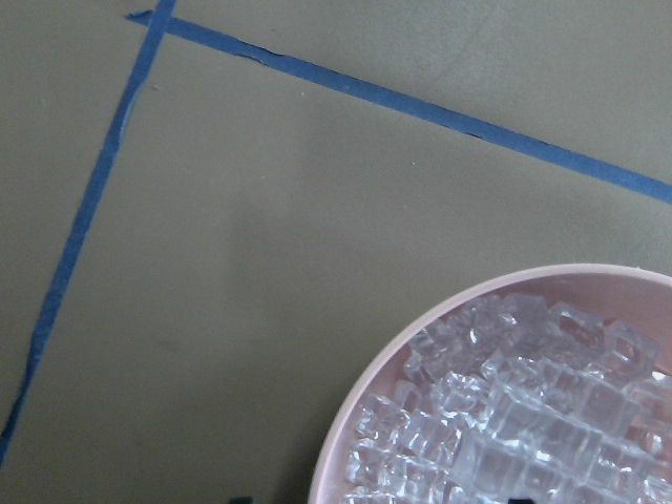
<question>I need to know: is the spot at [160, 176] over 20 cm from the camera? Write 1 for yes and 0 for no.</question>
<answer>1</answer>
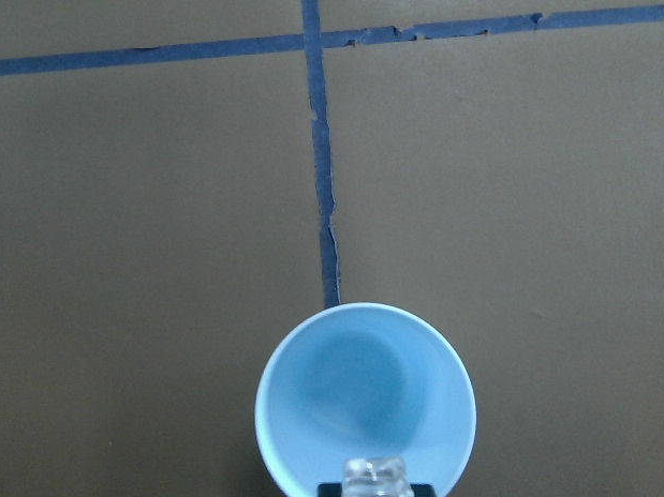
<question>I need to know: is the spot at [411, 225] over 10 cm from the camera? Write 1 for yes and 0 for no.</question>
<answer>1</answer>
